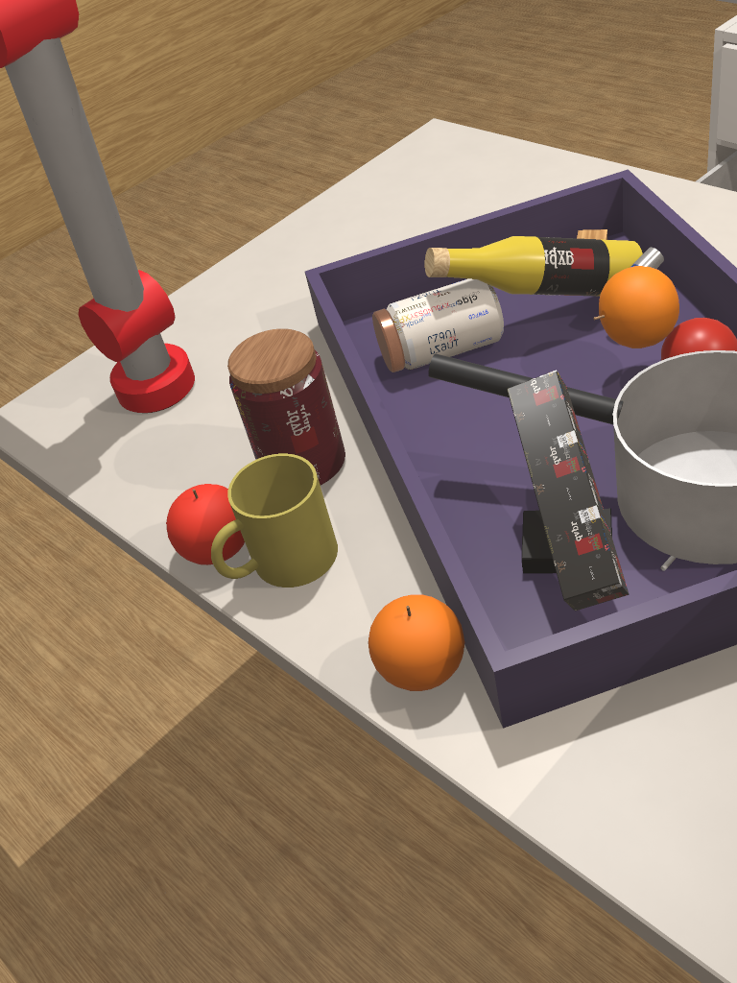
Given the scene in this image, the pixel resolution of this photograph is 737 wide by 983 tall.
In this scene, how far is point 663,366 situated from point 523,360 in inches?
8.56

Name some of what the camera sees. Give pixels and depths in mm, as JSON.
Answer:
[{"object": "jar", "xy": [286, 399], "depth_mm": 940}, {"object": "box", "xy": [566, 492], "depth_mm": 825}]

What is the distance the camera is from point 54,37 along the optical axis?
2.918ft

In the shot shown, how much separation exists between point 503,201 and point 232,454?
1.773 ft

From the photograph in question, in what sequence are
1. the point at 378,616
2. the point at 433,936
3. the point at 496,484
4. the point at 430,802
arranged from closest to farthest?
1. the point at 378,616
2. the point at 496,484
3. the point at 433,936
4. the point at 430,802

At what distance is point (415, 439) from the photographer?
1.048m

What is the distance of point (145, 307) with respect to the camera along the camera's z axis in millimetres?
1097

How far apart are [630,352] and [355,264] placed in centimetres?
32.4

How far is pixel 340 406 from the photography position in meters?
1.111

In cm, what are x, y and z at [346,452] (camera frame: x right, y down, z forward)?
(-2.2, -4.0, 105.6)

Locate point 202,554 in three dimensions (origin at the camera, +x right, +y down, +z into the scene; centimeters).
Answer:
(-15.1, 5.7, 93.9)

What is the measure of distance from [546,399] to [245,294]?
567 millimetres

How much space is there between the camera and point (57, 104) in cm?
91.9

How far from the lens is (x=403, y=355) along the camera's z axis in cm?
108.9

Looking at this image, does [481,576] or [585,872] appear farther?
[481,576]

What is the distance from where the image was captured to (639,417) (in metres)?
0.935

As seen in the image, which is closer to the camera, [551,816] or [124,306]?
[551,816]

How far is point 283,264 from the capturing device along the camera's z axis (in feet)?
4.396
